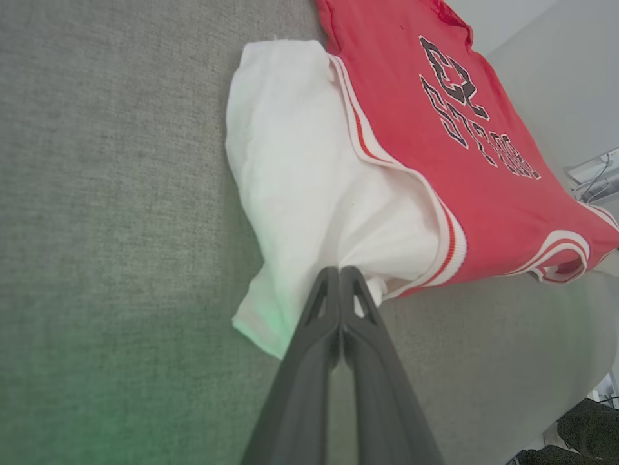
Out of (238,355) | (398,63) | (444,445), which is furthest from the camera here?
(398,63)

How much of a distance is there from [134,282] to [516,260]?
183mm

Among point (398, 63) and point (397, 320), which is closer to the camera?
point (397, 320)

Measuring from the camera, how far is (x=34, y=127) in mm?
100

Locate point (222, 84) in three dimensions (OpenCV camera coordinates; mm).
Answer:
(-37, -63, 135)

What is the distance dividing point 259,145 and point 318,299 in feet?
0.204

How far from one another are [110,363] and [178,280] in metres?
0.029

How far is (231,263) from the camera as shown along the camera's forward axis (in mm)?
119

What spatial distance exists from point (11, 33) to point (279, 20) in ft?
0.368

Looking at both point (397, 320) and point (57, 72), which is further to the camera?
point (397, 320)

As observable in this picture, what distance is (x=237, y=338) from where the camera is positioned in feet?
0.377

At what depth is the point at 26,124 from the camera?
0.099 meters

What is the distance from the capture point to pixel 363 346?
0.069 meters

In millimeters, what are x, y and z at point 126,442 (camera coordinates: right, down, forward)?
(-53, 60, 95)

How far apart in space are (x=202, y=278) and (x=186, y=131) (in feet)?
0.181

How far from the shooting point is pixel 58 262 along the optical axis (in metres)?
0.096

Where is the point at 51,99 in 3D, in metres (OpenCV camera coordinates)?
(-0.082, -0.042, 0.104)

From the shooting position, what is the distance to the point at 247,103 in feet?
0.411

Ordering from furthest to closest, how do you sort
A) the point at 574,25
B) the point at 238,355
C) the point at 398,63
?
the point at 574,25 > the point at 398,63 > the point at 238,355

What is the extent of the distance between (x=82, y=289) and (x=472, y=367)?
0.633 feet

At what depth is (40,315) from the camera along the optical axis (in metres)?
0.092

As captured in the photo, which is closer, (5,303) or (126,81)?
(5,303)

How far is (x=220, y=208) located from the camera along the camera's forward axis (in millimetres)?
121
